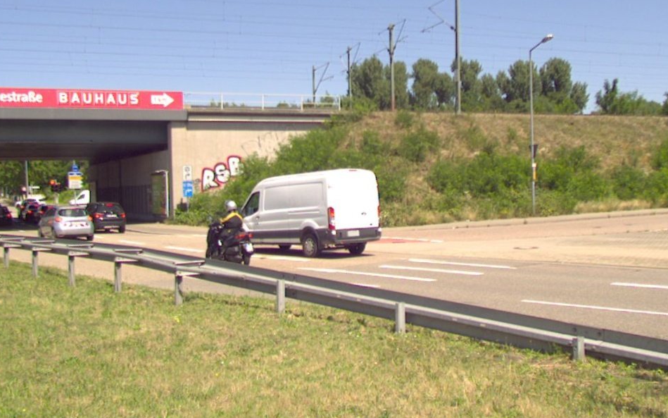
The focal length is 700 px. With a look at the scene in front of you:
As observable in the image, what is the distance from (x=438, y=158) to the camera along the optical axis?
1643 inches

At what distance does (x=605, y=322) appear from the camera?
348 inches

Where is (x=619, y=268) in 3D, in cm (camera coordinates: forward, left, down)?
(1638, -664, 134)

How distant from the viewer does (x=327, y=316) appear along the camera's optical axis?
861 centimetres

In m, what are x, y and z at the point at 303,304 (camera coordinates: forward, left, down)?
(9.43, 0.41, 1.24)

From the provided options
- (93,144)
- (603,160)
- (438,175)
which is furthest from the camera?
(603,160)

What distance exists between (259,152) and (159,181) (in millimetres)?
6675

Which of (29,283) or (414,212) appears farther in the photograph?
(414,212)

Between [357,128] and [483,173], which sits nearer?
[483,173]

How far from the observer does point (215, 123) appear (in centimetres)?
4283

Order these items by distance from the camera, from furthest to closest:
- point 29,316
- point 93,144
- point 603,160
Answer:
point 603,160 > point 93,144 > point 29,316

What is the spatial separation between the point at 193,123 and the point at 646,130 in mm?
33399

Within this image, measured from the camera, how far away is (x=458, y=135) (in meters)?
44.8

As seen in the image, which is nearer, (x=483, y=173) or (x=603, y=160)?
(x=483, y=173)

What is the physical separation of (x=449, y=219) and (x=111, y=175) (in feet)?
111

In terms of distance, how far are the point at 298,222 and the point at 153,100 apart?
77.3ft

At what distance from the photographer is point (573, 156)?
44.2 m

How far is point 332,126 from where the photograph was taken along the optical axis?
45.3 metres

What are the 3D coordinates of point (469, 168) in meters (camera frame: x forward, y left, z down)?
(39.59, -7.65, -2.20)

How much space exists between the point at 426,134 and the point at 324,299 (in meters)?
35.0

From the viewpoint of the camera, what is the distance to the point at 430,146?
40203 mm

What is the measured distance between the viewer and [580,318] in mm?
8972

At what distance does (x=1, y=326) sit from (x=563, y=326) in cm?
684
